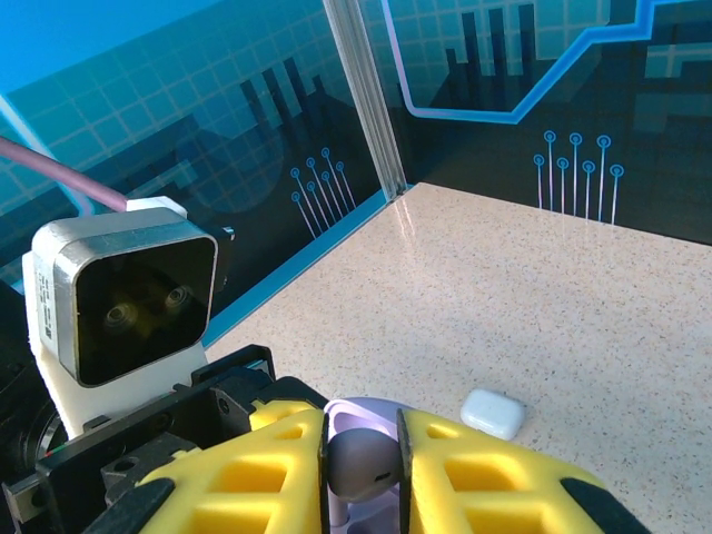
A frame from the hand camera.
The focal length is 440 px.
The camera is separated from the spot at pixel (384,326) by 60 cm.
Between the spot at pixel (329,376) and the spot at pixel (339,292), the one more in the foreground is the spot at pixel (329,376).
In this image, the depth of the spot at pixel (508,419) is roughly 43 cm.
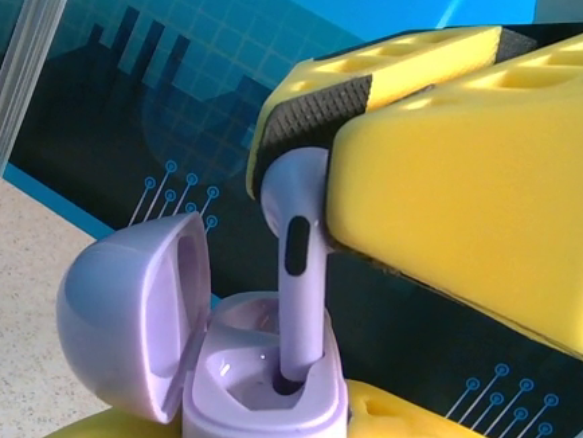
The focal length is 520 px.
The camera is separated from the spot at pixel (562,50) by 8 cm.
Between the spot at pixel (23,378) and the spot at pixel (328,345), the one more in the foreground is the spot at pixel (328,345).
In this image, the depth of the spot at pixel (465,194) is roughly 7 cm.
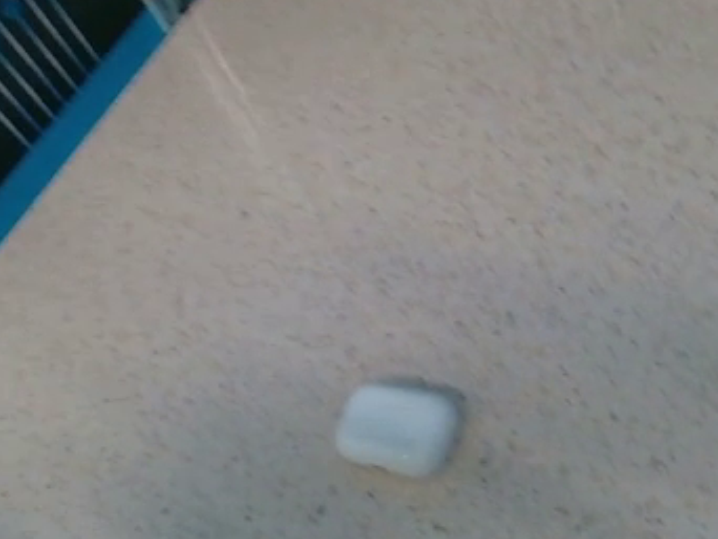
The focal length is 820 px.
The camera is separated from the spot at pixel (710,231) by 43 cm.
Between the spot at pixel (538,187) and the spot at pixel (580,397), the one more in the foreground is the spot at pixel (580,397).
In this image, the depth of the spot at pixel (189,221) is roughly 59 cm.
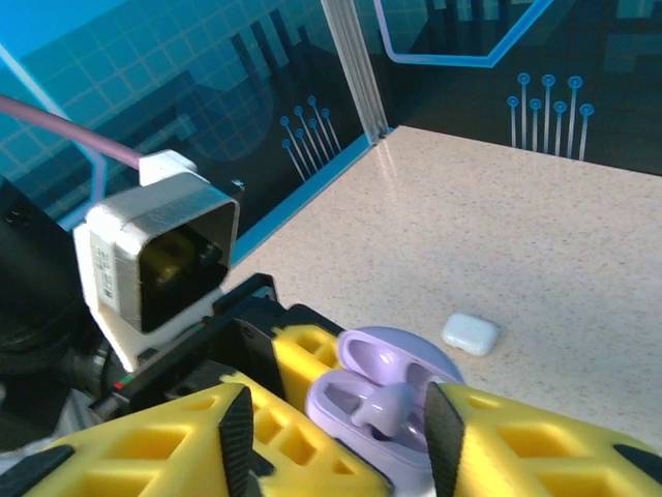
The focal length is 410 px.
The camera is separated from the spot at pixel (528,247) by 54 cm.
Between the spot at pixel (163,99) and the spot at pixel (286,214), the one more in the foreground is the spot at pixel (163,99).
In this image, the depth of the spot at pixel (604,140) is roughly 57 cm.
